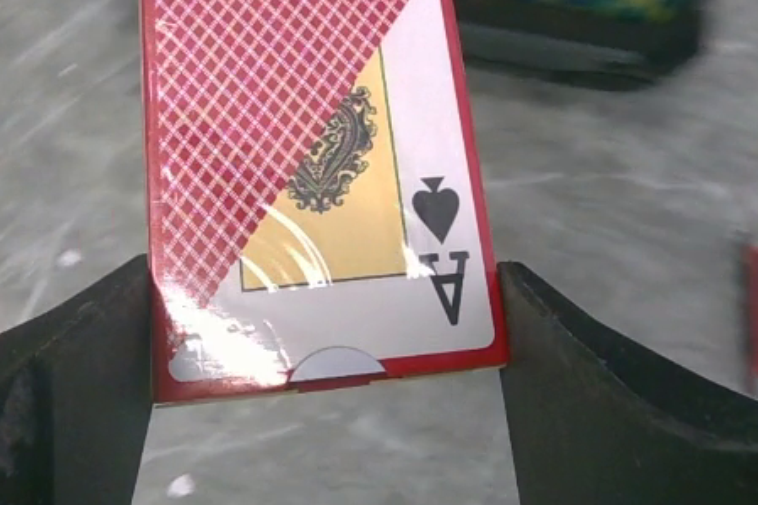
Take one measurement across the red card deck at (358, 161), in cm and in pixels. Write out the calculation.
True size ≈ 6.5 cm
Opposite edges: (147, 183), (473, 150)
Size in the image = √((473 - 147)² + (183 - 150)²) = 328 px
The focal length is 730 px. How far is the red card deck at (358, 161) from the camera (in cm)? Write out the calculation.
Distance from the camera = focal length · true size / size in the image = 730 · 6.5 / 328 = 14.5 cm
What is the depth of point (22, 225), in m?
0.313
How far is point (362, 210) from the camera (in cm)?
14.5
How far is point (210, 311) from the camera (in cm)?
13.7
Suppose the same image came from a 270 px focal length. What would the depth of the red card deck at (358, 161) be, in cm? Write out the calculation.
Distance from the camera = focal length · true size / size in the image = 270 · 6.5 / 328 = 5.4 cm
